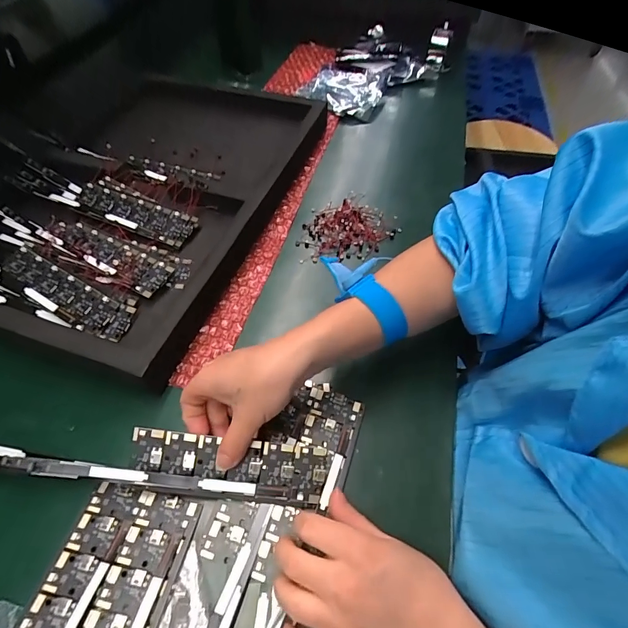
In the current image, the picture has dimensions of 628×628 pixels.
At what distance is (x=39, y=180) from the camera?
1.355 feet

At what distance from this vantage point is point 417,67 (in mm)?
652

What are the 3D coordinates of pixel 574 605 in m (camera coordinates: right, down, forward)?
(0.116, 0.129, 0.166)

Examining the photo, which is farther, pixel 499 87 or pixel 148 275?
pixel 499 87

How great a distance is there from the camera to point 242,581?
0.229 meters

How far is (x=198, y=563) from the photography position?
239mm

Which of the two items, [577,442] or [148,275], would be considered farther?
[148,275]

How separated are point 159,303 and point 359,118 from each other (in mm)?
418

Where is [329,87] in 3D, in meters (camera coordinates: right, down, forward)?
(0.025, -0.357, 0.588)

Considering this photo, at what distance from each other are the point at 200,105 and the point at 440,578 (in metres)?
0.613

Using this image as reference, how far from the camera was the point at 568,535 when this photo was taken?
17.7 cm

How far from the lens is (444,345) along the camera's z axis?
0.317 meters

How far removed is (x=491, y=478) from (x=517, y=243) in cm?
14.9

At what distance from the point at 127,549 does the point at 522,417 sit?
10.56 inches

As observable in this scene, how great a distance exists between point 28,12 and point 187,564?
1.582 metres

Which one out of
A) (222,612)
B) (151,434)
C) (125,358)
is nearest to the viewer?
(222,612)

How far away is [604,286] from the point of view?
21.0 cm

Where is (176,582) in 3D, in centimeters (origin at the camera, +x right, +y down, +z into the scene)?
(-8.5, 16.7, 23.1)

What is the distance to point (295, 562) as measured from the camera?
207mm

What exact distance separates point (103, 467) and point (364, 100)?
57.8cm

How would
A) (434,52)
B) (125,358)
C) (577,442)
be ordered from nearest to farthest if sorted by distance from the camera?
(577,442) → (125,358) → (434,52)

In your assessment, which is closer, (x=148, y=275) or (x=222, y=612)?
(x=222, y=612)

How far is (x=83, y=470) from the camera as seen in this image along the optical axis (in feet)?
0.814
